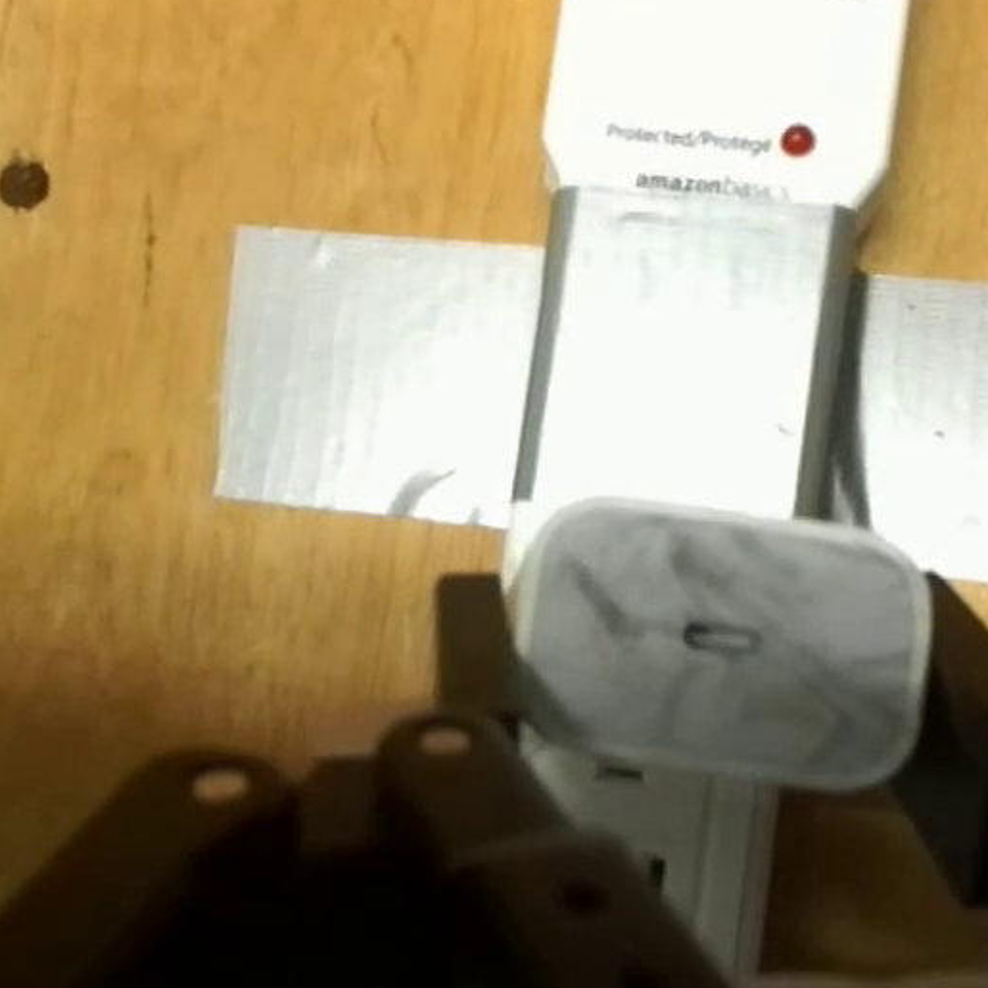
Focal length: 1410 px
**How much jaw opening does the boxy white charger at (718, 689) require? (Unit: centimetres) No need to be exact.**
about 3cm

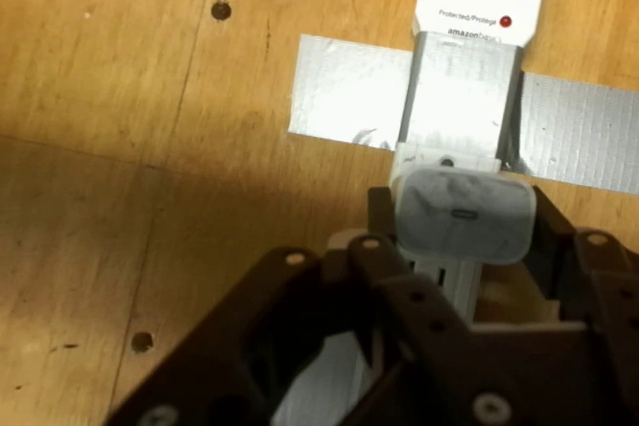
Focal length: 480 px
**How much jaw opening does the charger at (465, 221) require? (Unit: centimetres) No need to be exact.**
about 3cm

